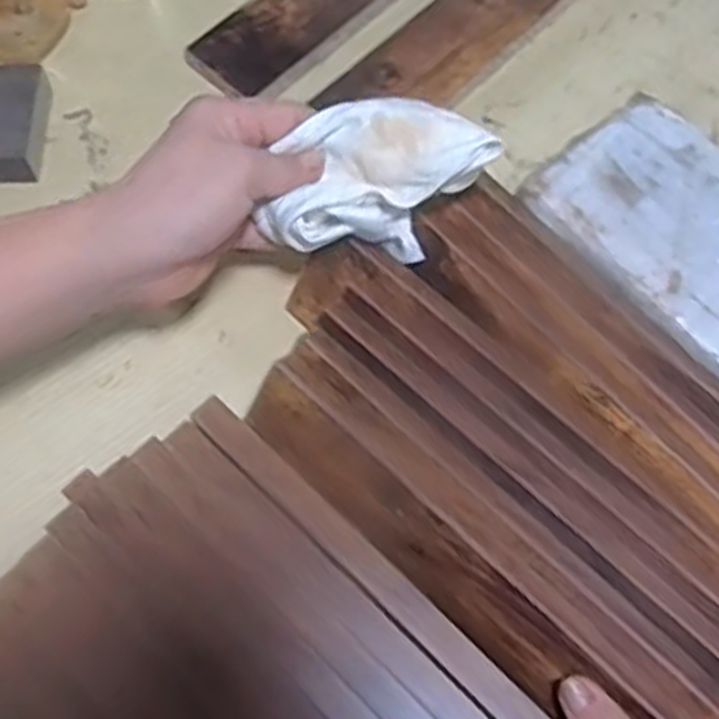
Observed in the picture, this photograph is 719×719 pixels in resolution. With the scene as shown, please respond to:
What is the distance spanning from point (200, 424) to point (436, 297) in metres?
0.136

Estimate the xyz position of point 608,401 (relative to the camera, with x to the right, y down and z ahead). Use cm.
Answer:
(12.0, 2.0, 45.1)

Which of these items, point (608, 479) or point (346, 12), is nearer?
point (608, 479)

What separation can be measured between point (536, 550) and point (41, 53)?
43.0 cm

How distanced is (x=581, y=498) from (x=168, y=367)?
0.753 feet

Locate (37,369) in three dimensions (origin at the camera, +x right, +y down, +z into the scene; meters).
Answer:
(-0.175, 0.005, 0.507)

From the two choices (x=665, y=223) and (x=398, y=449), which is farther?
(x=665, y=223)

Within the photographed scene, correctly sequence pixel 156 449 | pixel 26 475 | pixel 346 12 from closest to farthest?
pixel 156 449
pixel 26 475
pixel 346 12

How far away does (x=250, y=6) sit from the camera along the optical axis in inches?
23.16

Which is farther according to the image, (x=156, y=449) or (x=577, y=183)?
(x=577, y=183)

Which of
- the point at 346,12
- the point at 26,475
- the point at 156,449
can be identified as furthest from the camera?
the point at 346,12

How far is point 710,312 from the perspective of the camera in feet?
1.508

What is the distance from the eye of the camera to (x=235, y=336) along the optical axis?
518mm

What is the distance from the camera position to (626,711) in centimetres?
39.5

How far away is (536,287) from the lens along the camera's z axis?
474 mm

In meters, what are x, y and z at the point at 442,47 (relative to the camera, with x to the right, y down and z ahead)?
(0.052, -0.198, 0.584)

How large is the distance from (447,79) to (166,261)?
0.257 meters

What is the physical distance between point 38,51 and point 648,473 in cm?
44.4

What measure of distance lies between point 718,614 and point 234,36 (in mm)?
428

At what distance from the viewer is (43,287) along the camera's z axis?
1.266ft

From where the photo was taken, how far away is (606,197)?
1.612 feet

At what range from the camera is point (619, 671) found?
0.402m

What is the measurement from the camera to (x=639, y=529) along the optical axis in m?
0.427
